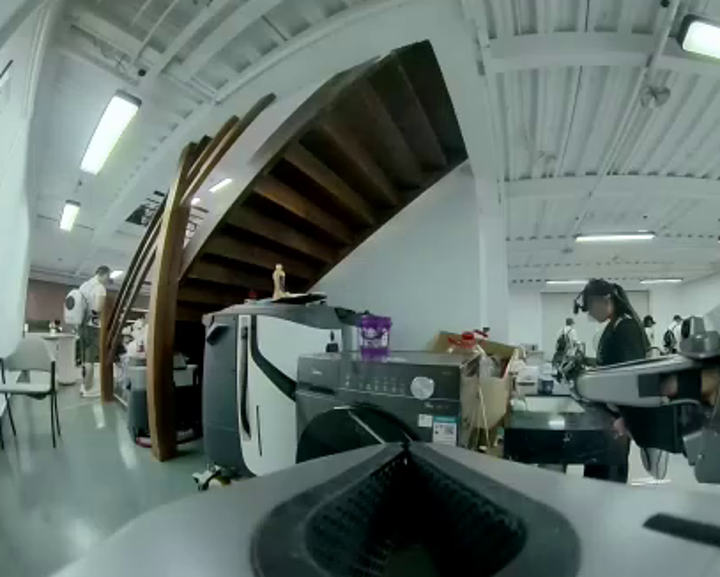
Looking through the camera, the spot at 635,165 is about 1.75 meters away.
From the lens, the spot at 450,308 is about 2.08 meters away.
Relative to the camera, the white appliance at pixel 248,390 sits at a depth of 1.19 meters.
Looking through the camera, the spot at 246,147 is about 1.63 meters away.
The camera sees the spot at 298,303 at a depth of 1.41 meters.
